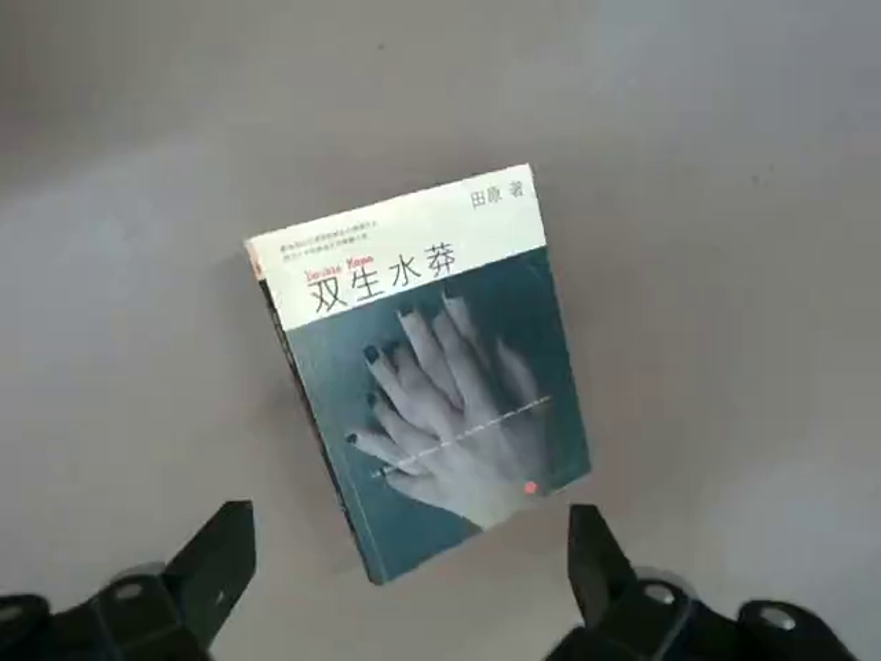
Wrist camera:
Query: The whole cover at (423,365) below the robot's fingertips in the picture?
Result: No.
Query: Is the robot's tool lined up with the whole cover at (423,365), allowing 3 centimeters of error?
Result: Yes.
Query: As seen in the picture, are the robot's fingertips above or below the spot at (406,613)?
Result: Above.
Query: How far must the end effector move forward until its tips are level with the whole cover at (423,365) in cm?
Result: 15.9 centimeters.
